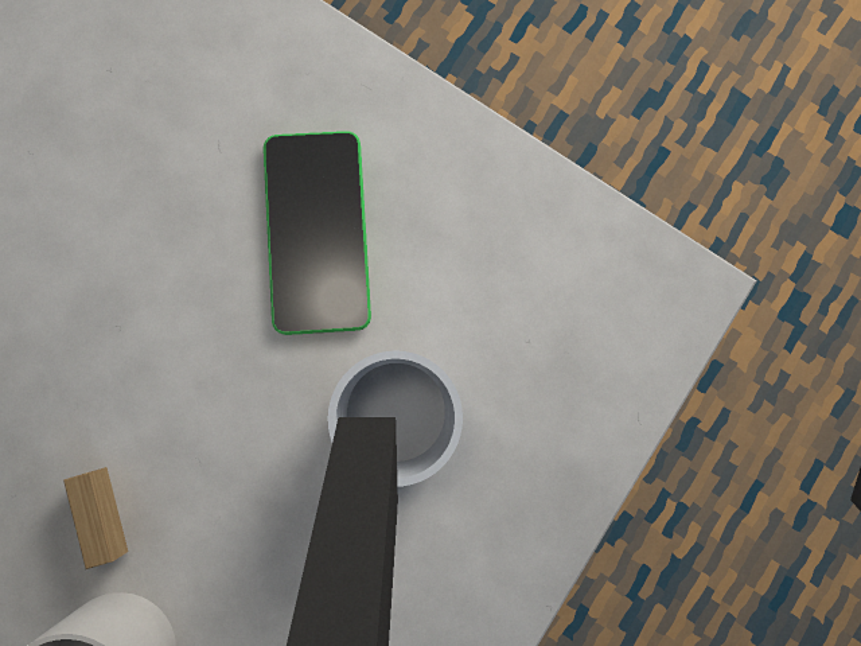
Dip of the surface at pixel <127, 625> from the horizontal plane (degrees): 90 degrees
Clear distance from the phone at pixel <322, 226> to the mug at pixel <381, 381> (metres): 0.024 m
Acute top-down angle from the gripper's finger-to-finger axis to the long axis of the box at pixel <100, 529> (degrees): 74 degrees
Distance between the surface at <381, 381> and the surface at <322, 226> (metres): 0.118 m
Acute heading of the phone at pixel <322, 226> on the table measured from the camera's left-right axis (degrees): 86 degrees
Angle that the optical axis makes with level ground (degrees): 85 degrees
